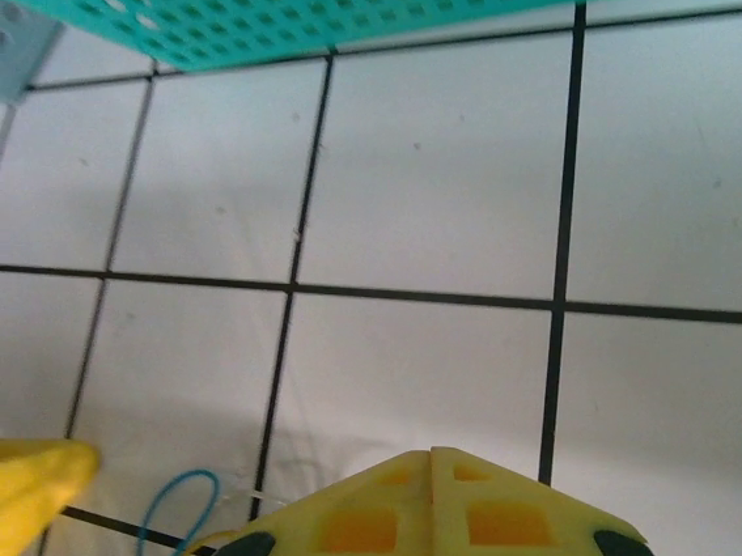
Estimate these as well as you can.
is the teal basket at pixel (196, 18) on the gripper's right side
no
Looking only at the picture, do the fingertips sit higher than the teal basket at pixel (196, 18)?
No.
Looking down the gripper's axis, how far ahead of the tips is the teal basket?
Ignoring sideways offset, the teal basket is ahead of the fingertips along the tool axis by 140 mm.
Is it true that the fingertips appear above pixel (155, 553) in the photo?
Yes.
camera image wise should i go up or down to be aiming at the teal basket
In the gripper's camera frame, the direction toward the teal basket is up.
